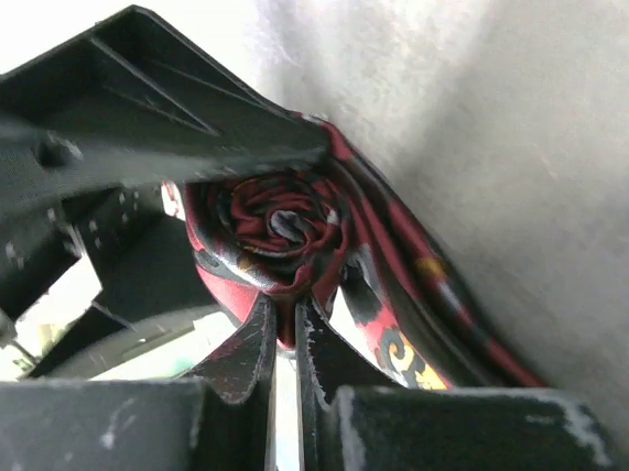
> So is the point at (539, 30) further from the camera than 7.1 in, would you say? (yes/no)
No
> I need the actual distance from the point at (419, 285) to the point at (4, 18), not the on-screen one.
approx 30.3 in
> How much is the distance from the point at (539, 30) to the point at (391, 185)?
I'd say 2.4 in.
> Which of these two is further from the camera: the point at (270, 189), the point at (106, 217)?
I'd go with the point at (106, 217).
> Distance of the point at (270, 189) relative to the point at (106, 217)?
It's about 3.1 in.
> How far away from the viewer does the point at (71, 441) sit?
The depth is 1.2 in.
